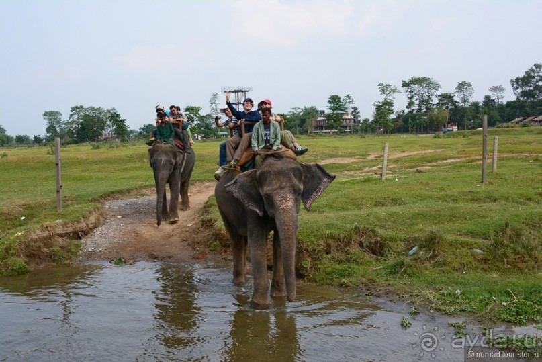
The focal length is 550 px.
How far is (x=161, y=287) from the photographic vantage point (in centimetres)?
1025

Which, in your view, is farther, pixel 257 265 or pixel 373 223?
pixel 373 223

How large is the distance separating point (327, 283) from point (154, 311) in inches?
123

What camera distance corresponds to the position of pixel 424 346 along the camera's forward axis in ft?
23.0

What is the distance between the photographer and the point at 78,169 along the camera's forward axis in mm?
28312

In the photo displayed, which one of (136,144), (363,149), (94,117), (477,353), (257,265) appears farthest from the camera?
(94,117)

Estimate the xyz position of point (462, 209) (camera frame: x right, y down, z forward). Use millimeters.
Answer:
(4363, 643, 12570)

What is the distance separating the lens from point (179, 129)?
53.2 ft

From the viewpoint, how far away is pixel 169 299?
31.1 ft

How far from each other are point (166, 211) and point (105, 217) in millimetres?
1819

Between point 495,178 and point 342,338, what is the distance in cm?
1208

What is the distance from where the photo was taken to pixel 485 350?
6734 mm

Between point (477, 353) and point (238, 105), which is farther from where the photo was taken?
point (238, 105)

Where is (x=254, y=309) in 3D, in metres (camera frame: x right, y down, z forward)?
(-0.26, 2.01, 8.62)

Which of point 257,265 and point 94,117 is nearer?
point 257,265

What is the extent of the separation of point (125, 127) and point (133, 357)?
55.5 m

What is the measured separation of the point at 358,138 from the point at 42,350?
49898 mm

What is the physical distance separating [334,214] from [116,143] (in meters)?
40.3

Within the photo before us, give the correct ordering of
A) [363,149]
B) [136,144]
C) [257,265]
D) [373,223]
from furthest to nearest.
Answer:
[136,144] → [363,149] → [373,223] → [257,265]

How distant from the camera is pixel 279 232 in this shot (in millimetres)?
7309

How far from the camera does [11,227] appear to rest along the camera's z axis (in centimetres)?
1448

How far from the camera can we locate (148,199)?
702 inches

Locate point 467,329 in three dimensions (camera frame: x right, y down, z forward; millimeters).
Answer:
(2651, 2000, 7430)
